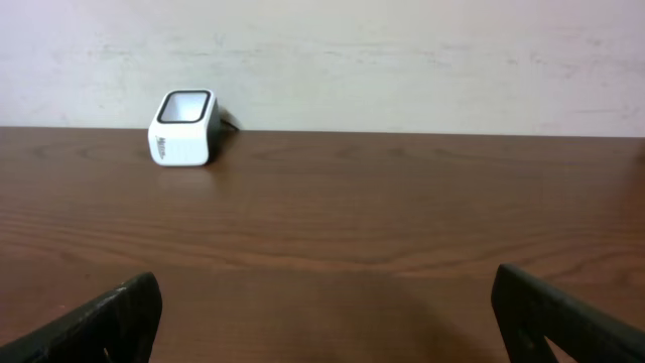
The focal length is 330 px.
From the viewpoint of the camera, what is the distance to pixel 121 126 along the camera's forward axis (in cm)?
64.0

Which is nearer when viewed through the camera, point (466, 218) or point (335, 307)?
point (335, 307)

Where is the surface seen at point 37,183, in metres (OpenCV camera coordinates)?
(-0.408, 0.004, 0.469)

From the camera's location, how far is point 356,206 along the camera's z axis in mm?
410

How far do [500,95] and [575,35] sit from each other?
131 millimetres

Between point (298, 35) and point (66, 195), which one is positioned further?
point (298, 35)

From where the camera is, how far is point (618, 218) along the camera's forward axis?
15.11 inches

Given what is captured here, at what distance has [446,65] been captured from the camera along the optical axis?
541mm

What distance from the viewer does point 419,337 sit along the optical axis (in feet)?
0.852

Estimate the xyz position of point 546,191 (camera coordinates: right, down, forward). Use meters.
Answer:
(0.304, 0.015, 0.434)

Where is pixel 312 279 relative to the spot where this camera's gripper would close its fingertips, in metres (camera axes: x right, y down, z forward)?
(-0.006, 0.060, 0.216)

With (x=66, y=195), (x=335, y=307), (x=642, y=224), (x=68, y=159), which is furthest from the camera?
(x=68, y=159)

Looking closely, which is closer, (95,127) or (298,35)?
(298,35)

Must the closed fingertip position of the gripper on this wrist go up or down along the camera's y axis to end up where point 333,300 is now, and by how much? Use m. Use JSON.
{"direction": "down", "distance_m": 0.073}

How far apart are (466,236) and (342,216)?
0.460ft

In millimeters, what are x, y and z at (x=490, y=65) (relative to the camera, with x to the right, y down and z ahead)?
(282, -190, 535)

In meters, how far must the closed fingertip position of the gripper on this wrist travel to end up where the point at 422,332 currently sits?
0.208

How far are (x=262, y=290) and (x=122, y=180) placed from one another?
306 millimetres

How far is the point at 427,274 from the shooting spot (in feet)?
1.029

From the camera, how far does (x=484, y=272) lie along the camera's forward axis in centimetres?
31.5

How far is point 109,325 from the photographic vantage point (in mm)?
72

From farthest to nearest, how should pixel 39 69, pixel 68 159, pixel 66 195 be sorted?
pixel 39 69 > pixel 68 159 > pixel 66 195

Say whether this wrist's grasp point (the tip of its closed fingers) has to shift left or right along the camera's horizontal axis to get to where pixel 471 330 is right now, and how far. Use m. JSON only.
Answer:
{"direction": "right", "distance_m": 0.124}

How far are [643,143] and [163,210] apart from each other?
77.0 cm

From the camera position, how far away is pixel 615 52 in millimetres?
514

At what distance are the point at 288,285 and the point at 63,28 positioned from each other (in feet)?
1.955

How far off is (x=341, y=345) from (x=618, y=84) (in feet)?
2.051
